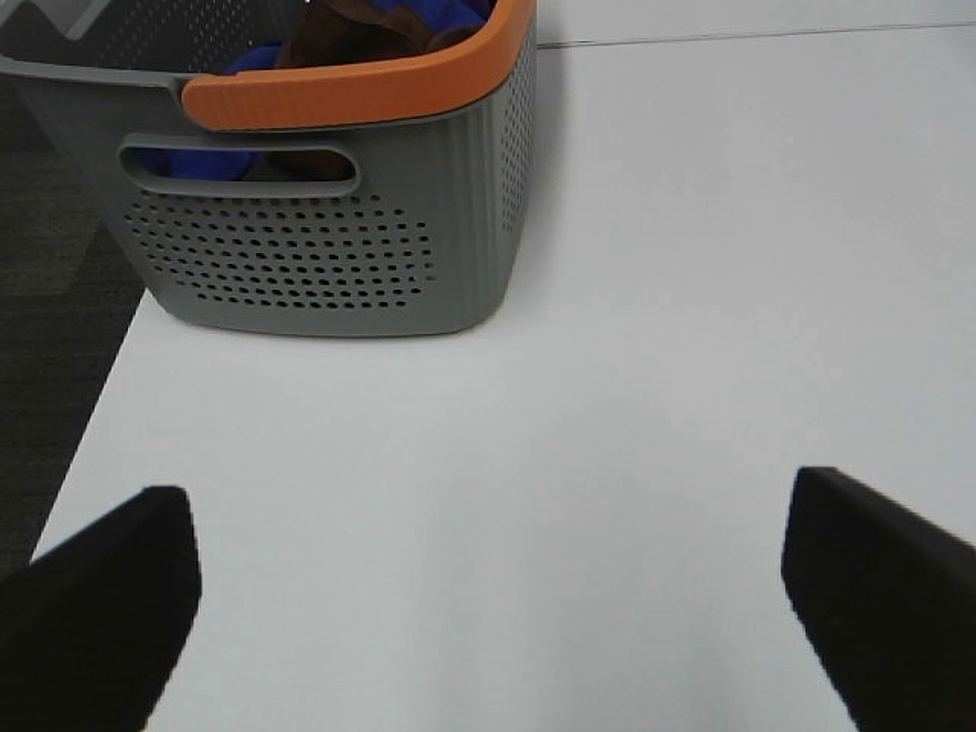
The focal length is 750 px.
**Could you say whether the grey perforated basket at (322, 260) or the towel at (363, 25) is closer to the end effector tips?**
The grey perforated basket.

